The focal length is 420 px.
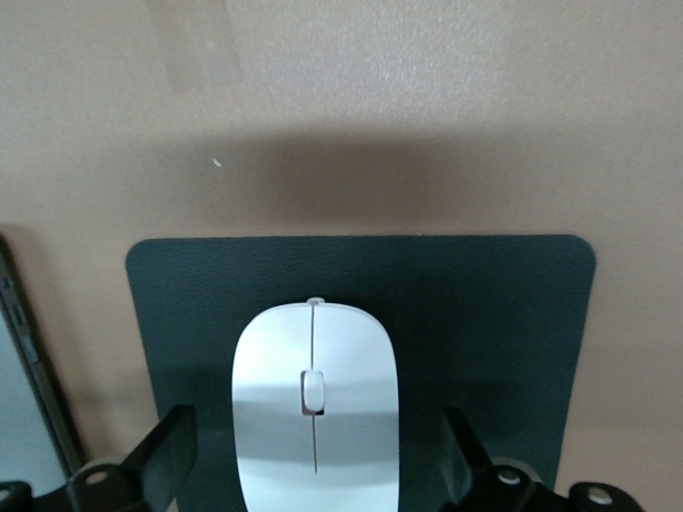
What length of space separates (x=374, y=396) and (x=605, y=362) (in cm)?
8.8

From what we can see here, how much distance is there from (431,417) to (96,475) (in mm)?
114

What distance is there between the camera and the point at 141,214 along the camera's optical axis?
0.142 meters

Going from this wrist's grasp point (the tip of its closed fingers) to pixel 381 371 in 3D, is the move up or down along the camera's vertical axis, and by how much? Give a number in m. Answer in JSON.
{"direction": "up", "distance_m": 0.024}

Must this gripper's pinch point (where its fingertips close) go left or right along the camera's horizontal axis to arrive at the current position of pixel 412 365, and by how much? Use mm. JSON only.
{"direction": "right", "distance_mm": 36}

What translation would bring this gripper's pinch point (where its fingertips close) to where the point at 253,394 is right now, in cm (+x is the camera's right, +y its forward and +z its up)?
(-2.1, -2.2, 1.6)

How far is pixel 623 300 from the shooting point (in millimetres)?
144

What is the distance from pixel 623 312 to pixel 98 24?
0.196 meters

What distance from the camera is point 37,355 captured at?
0.158 m

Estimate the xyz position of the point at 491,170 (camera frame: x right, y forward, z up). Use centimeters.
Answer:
(4.7, 13.2, 2.9)

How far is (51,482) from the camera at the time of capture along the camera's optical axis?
17.0 cm

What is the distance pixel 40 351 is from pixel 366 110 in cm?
15.3

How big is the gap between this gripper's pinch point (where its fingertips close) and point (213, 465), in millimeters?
55

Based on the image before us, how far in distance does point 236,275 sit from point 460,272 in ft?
0.259

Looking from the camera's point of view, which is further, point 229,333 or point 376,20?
point 229,333

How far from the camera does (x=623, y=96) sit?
0.405 ft

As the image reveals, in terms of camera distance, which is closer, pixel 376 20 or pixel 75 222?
pixel 376 20

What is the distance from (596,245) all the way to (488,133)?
0.054 meters

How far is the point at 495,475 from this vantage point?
10.4 centimetres

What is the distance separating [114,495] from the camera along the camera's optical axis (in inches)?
3.89

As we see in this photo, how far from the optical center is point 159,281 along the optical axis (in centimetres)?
14.9

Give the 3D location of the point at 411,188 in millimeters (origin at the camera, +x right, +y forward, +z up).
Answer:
(22, 135, 24)

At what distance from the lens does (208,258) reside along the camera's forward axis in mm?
146

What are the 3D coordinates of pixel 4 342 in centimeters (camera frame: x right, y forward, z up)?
(-12.3, 14.8, -3.0)

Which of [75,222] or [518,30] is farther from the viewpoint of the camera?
[75,222]
